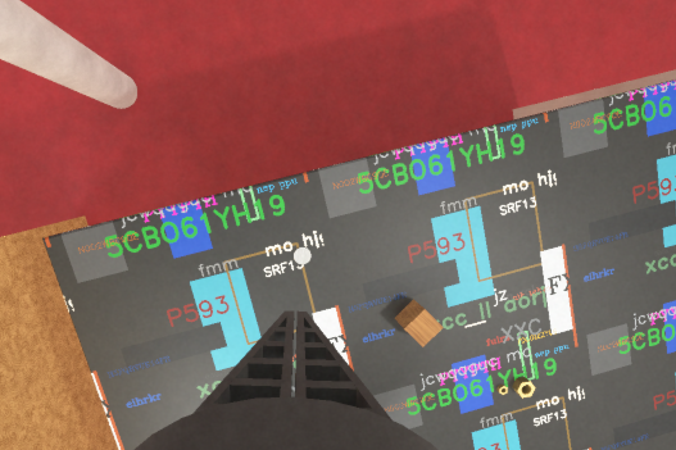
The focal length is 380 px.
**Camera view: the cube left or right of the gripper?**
Right

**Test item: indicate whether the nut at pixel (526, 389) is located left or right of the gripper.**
Right

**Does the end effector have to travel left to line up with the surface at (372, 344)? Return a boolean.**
False

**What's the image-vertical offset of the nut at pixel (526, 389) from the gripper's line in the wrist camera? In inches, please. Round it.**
Down 9 inches

